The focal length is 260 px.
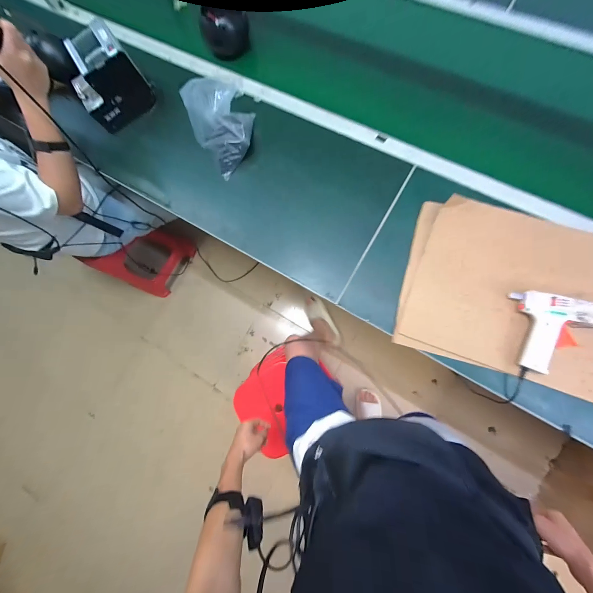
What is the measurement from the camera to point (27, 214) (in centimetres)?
69.4

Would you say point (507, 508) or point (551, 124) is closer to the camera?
point (507, 508)

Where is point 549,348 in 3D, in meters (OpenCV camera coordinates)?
(0.500, 0.102, 0.515)

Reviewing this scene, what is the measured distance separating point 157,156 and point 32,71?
0.282 m

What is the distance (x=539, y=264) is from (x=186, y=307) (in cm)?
150.9

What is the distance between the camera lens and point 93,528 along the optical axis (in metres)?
1.514

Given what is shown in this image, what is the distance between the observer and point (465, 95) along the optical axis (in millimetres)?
660

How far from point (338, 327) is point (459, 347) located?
27.83 inches

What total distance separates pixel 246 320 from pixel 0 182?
0.976m

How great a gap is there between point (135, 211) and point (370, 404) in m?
1.270

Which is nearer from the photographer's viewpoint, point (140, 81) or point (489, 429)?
point (140, 81)

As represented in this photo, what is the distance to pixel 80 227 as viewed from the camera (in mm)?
876

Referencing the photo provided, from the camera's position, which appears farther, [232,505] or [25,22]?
[25,22]

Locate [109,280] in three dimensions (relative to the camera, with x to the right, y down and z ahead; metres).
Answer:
(-0.967, -0.080, 1.344)

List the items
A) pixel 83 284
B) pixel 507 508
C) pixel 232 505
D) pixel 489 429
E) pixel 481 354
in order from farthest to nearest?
pixel 83 284 > pixel 489 429 > pixel 481 354 > pixel 232 505 > pixel 507 508

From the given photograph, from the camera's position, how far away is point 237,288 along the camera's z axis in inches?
55.81

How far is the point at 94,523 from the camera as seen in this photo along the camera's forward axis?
152.4cm

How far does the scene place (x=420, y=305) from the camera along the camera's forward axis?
1.935 ft

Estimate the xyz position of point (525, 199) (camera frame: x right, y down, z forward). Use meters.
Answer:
(0.529, -0.224, 0.602)

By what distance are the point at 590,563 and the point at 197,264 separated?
155.7 centimetres

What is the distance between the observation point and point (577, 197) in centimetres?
72.6

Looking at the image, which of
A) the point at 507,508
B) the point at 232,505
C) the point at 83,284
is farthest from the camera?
the point at 83,284

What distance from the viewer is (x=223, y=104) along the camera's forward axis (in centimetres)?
61.8
